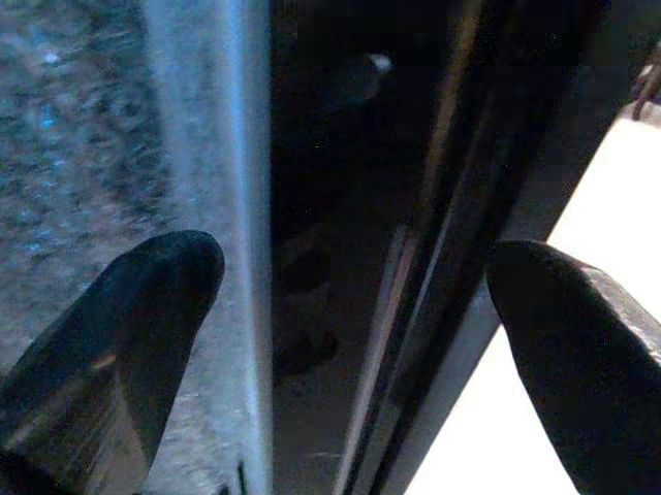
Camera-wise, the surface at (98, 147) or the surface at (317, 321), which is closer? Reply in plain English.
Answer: The surface at (98, 147) is closer to the camera.
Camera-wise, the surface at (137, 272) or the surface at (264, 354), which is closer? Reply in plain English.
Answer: The surface at (137, 272) is closer to the camera.
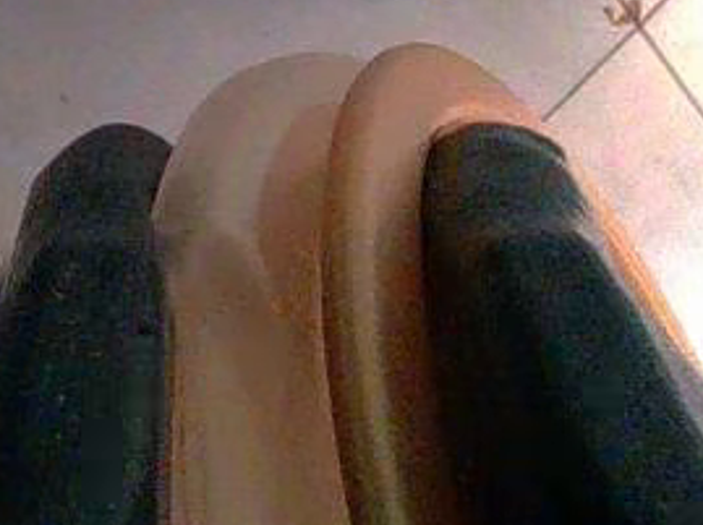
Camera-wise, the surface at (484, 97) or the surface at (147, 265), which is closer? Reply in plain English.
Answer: The surface at (147, 265) is closer to the camera.
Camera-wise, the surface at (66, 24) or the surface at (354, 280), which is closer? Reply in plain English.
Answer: The surface at (354, 280) is closer to the camera.
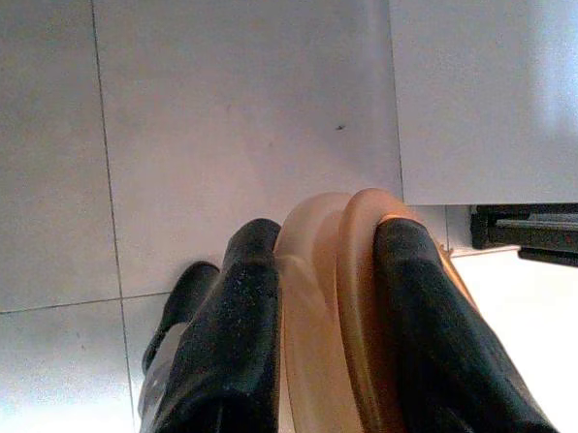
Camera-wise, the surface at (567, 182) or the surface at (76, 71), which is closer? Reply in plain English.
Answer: The surface at (567, 182) is closer to the camera.
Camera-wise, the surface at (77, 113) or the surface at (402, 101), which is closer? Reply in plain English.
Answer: The surface at (77, 113) is closer to the camera.
